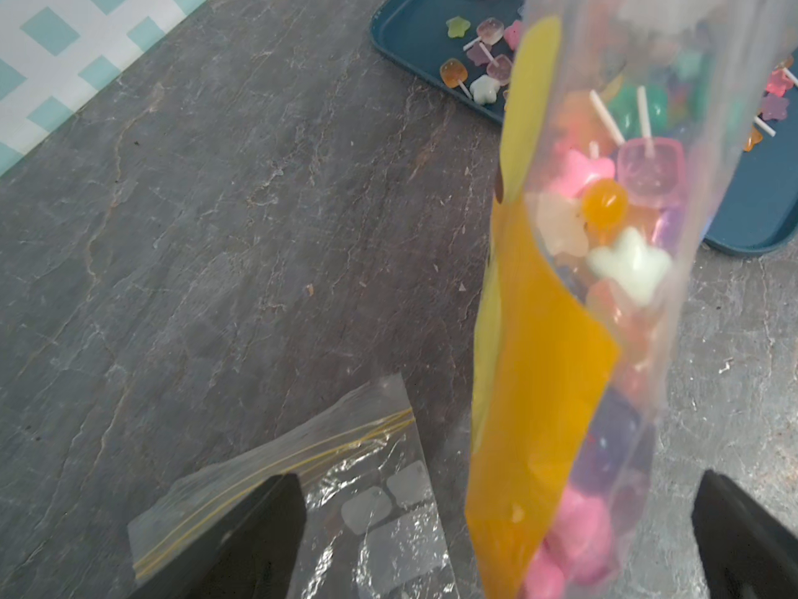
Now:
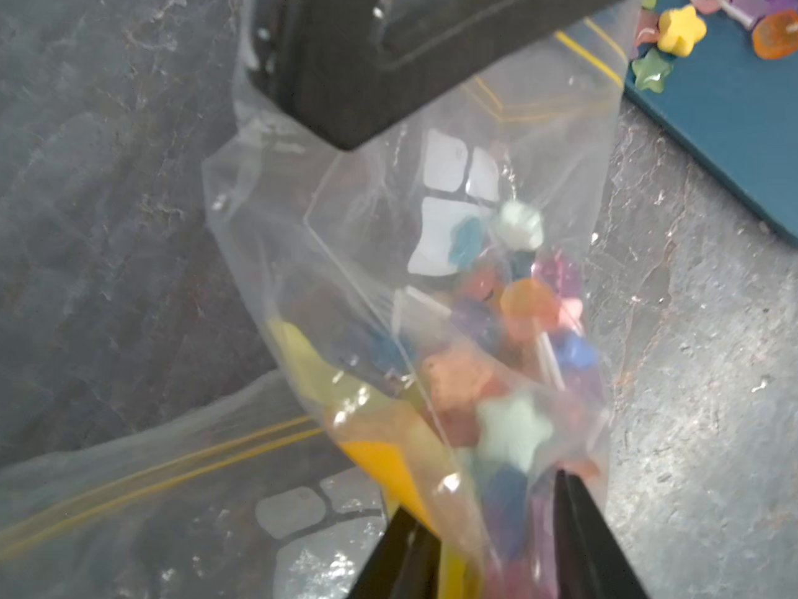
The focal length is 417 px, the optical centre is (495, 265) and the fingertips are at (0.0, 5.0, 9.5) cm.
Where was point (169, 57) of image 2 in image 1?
[273, 208]
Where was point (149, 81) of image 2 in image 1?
[261, 225]
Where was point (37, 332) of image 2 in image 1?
[192, 401]
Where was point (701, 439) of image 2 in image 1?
[682, 417]
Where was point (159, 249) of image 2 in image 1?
[269, 333]
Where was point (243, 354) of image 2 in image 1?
[328, 397]
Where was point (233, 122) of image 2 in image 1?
[315, 241]
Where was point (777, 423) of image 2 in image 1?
[746, 396]
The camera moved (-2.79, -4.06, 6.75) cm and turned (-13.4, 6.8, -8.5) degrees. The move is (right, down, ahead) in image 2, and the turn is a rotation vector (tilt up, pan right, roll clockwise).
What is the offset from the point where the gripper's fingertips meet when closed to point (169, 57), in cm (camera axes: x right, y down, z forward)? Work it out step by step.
Match in image 1: (273, 208)
Lens distortion: small
Without the rotation = (273, 208) rotated by (13.4, -6.8, 8.5) degrees = (205, 52)
Parallax in x = 205 - 169 = 36 px
Pixels from centre = 205 - 495 = -290 px
Depth = (focal length * move right - pixels from centre * move ahead) / parallax = (417 * (-2.79) - (-290) * 6.75) / 36 = (-1163.43 - (-1957.5)) / 36 = 794.07 / 36 = 22.1 cm
Right of the camera: about -17.3 cm
Down from the camera: about -10.4 cm
From the fingertips = (right, down, depth) - fingertips = (-17.3, -10.4, 22.1) - (0.0, 5.0, 9.5) = (-17.3, -15.4, 12.6) cm
Between the fingers? no
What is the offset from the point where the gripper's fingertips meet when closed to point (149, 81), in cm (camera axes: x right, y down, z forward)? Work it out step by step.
Match in image 1: (261, 225)
Lens distortion: small
Without the rotation = (261, 225) rotated by (13.4, -6.8, 8.5) degrees = (190, 70)
Parallax in x = 190 - 149 = 41 px
Pixels from centre = 190 - 495 = -305 px
Depth = (focal length * move right - pixels from centre * move ahead) / parallax = (417 * (-2.79) - (-305) * 6.75) / 41 = (-1163.43 - (-2058.75)) / 41 = 895.32 / 41 = 21.8 cm
Right of the camera: about -18.2 cm
Down from the camera: about -9.0 cm
From the fingertips = (right, down, depth) - fingertips = (-18.2, -9.0, 21.8) - (0.0, 5.0, 9.5) = (-18.2, -14.0, 12.3) cm
Between the fingers? no
